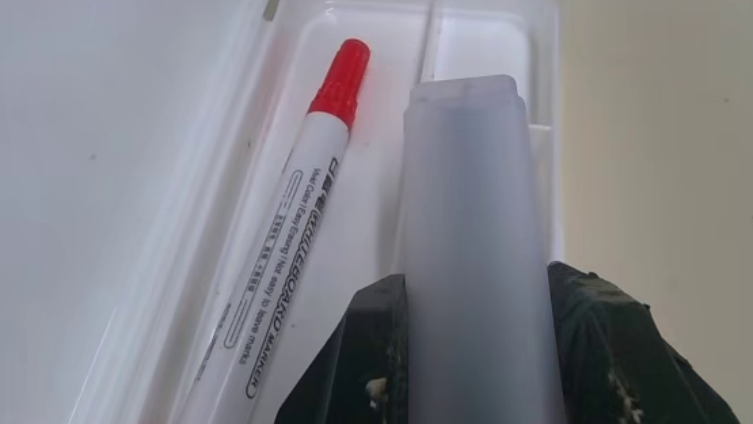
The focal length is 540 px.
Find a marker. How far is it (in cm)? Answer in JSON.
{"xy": [219, 409], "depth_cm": 11.4}
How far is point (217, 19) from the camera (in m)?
0.155
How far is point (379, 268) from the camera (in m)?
0.139
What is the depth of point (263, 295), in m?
0.125
